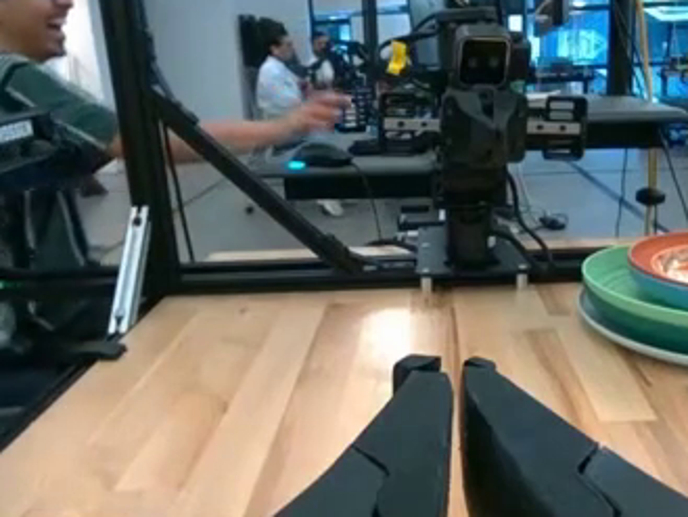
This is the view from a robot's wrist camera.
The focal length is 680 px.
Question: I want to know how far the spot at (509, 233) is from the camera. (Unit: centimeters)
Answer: 78.2 centimeters

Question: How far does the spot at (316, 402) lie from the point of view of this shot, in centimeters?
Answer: 52.5 centimeters

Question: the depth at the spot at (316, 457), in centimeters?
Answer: 45.2 centimeters

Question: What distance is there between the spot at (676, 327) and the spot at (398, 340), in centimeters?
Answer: 24.0 centimeters

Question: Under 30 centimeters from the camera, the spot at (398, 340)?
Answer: nope

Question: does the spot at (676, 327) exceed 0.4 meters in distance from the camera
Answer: yep

